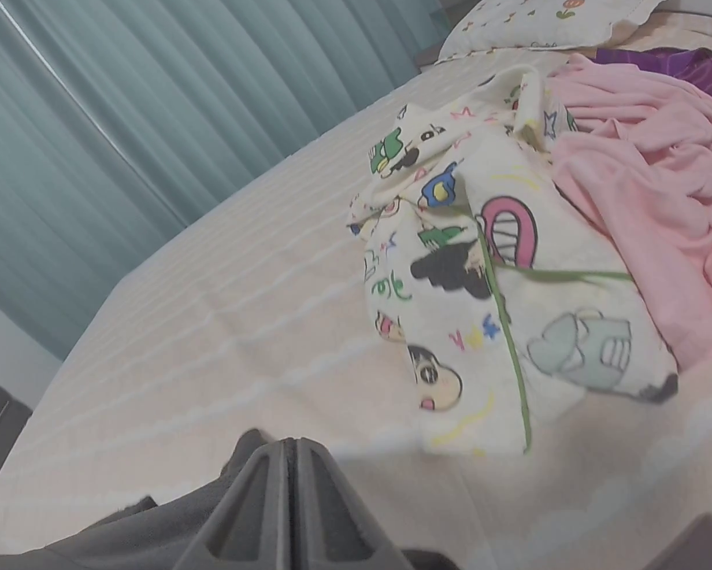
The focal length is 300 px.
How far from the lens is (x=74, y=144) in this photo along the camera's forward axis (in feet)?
3.131

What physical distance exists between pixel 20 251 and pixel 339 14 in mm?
2171

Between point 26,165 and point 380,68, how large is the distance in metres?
1.848

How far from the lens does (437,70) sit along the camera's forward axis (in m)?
0.833

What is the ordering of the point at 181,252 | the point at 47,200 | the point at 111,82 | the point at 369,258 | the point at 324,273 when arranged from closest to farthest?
the point at 369,258
the point at 324,273
the point at 181,252
the point at 111,82
the point at 47,200

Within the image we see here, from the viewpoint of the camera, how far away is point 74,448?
277mm

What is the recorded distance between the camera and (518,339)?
138 millimetres

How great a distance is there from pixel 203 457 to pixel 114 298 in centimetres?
102.9

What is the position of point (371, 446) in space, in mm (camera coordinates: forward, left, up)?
(162, -12, -92)

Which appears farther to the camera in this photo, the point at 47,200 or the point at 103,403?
the point at 47,200

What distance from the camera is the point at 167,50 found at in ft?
2.927

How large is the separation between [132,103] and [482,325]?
1536 millimetres

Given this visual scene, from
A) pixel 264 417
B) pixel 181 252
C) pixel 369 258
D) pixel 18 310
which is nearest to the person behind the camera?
pixel 264 417

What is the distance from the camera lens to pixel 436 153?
219 mm

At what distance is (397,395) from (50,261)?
6.864ft

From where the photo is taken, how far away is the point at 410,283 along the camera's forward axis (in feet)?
0.585

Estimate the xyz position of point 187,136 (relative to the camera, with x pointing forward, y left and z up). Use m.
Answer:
(1.116, 0.721, 0.678)

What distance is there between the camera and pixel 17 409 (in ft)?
3.439

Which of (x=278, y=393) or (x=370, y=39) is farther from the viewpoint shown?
(x=370, y=39)

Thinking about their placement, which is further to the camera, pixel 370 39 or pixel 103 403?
pixel 370 39

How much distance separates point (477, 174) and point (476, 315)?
0.079 m

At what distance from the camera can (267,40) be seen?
3.294 ft

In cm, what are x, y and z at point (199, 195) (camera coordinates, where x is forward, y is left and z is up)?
(126.7, 73.1, 43.9)
